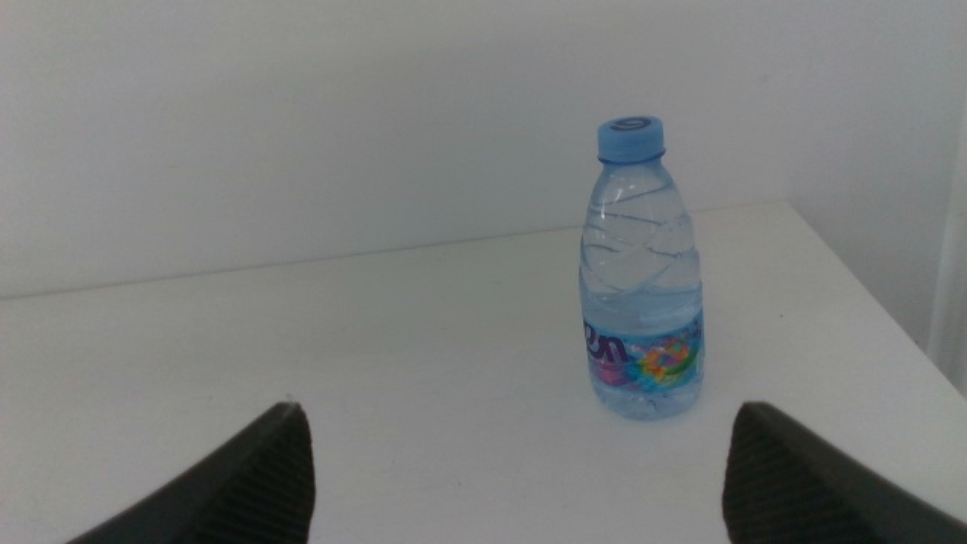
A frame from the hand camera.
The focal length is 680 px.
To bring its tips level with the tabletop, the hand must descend 178 millimetres.
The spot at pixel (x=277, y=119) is 126 millimetres above the tabletop.
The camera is 262 millimetres above the tabletop.
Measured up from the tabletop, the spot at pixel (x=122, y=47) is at 201 millimetres.
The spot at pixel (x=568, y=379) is 0 millimetres above the tabletop.
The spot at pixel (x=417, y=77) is 147 millimetres above the tabletop.
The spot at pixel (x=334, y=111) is 127 millimetres above the tabletop.
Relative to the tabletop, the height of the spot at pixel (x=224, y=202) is 55 millimetres.
